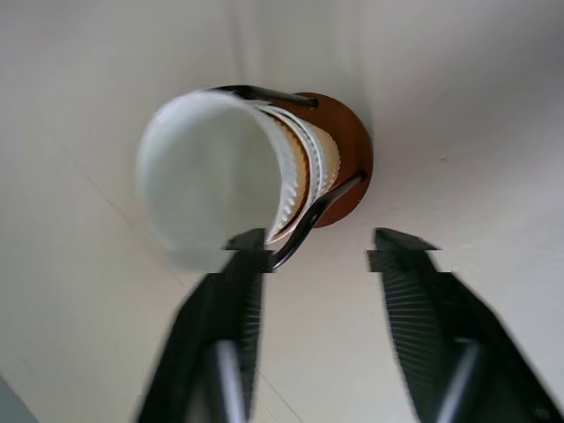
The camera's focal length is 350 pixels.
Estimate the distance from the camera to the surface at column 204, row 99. 14.8 centimetres
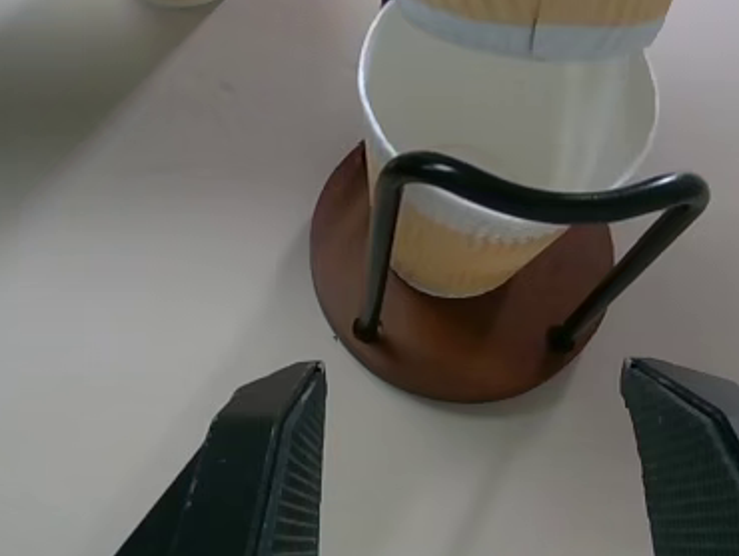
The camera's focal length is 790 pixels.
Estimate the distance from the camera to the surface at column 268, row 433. 7.6 centimetres
